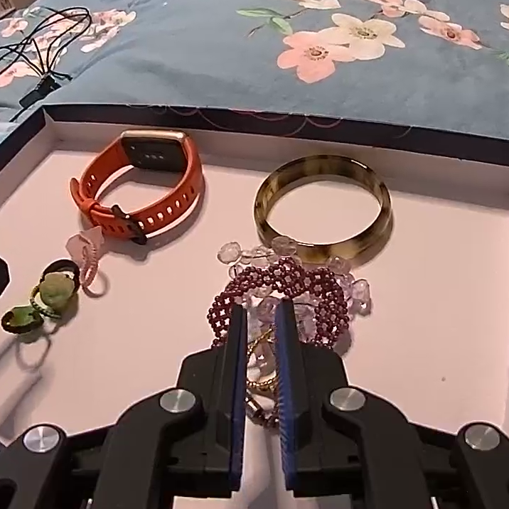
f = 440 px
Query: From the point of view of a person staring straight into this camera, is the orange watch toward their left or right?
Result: right
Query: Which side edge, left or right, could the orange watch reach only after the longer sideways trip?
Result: right
